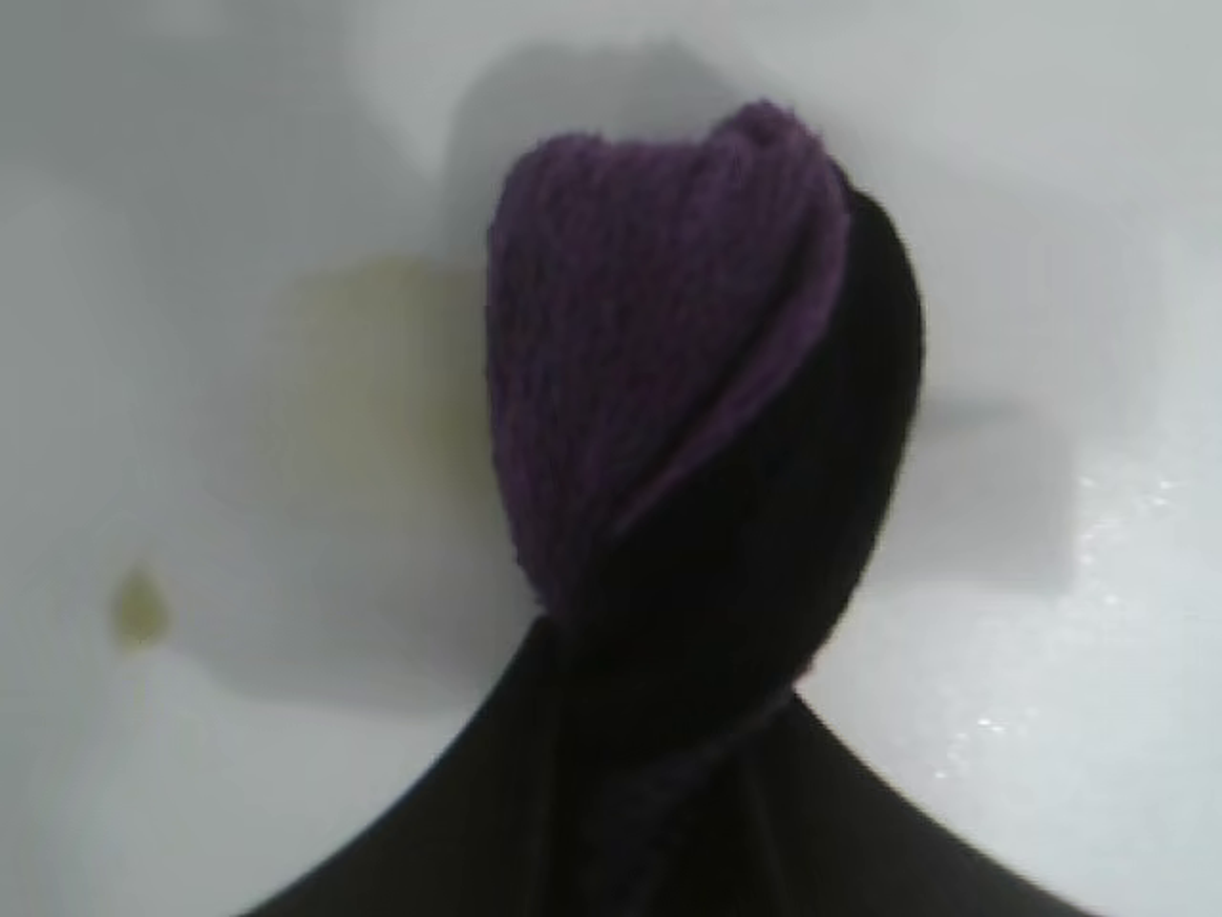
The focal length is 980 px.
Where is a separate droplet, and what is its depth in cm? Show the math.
Pixel: (140, 604)
Edge pixels: (122, 578), (151, 647)
Apparent size = √((151 − 122)² + (647 − 578)²) = 75 px
Physical size ≈ 1.1 cm
Depth = focal length × physical size / apparent size = 980 × 1.1 / 75 = 14.4 cm
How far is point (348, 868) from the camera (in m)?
0.07
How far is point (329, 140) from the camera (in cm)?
12.4
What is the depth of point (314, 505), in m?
0.14
